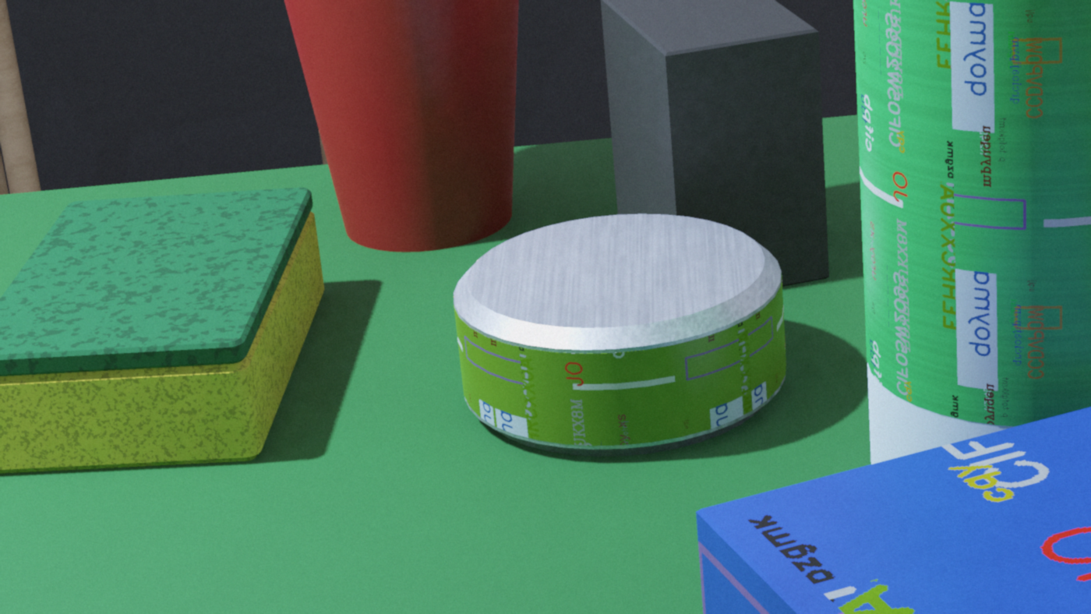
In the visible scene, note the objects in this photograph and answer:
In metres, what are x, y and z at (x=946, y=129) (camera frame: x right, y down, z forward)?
(0.081, -0.036, 0.464)

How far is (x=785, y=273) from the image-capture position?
0.66 metres

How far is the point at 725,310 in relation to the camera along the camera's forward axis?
0.57 metres

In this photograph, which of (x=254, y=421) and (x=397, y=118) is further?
(x=397, y=118)

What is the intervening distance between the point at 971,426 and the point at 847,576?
0.09 meters

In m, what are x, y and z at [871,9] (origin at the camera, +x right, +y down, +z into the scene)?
(0.067, -0.061, 0.472)

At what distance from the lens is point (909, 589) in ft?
1.33

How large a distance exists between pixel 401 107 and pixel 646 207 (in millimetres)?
80

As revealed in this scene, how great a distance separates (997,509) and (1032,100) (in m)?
0.08

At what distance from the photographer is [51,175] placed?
109.79 inches

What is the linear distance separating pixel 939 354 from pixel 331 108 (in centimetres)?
27.2

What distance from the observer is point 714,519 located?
43.5 cm

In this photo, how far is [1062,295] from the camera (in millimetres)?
469

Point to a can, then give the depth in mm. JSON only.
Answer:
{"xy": [621, 334], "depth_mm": 560}

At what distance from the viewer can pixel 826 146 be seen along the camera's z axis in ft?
2.54

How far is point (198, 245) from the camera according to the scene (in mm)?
642

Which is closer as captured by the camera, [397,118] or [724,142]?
[724,142]

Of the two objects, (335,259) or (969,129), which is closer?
(969,129)
